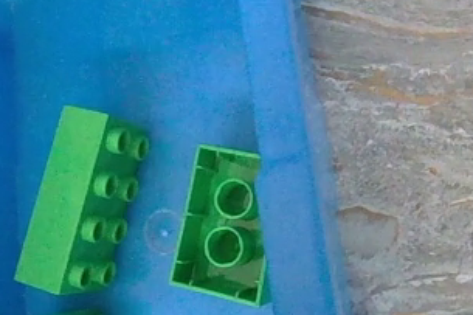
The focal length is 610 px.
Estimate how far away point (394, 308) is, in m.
0.204
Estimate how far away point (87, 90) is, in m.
0.252
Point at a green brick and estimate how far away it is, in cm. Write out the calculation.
Position in the image: (76, 228)
Endpoints: (59, 294), (107, 115)
Apparent size = √((107 - 59)² + (294 - 115)²) = 185 px
True size ≈ 6.3 cm
Distance from the camera = focal length · true size / apparent size = 610 · 6.3 / 185 = 20.8 cm
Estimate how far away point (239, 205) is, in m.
0.205
